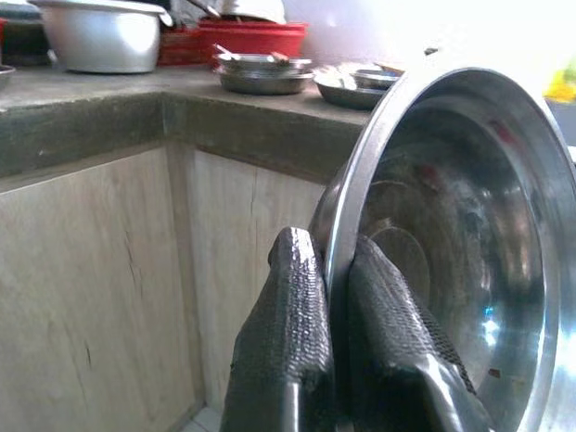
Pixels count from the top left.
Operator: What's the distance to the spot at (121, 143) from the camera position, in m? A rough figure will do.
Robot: 0.55
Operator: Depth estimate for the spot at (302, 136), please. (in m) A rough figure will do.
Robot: 0.48
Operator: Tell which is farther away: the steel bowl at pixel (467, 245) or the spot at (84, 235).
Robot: spot at (84, 235)
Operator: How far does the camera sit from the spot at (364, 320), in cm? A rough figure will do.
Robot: 7
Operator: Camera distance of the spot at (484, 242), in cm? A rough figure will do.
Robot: 18
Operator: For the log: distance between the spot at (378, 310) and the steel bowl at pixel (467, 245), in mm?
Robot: 130
